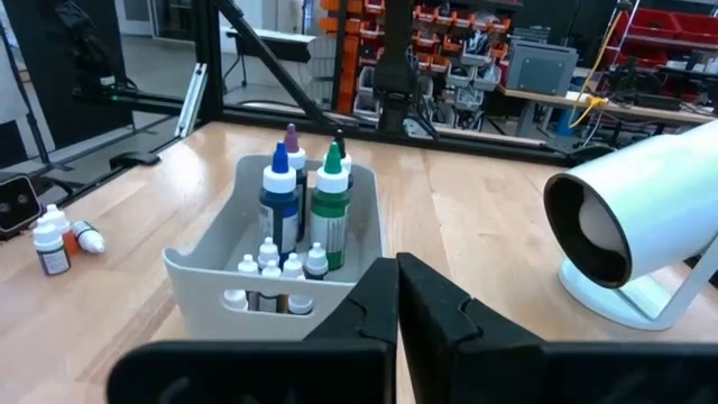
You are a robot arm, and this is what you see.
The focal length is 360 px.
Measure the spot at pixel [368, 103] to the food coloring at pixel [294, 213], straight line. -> 2.08 m
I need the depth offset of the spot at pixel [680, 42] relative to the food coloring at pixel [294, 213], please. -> 3.01 m
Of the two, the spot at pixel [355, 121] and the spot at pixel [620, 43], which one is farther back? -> The spot at pixel [620, 43]
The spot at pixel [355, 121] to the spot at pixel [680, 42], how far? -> 4.12 m
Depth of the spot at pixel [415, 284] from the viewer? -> 0.08 m
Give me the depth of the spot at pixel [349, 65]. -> 2.39 m
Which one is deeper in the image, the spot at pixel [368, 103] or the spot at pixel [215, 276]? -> The spot at pixel [368, 103]
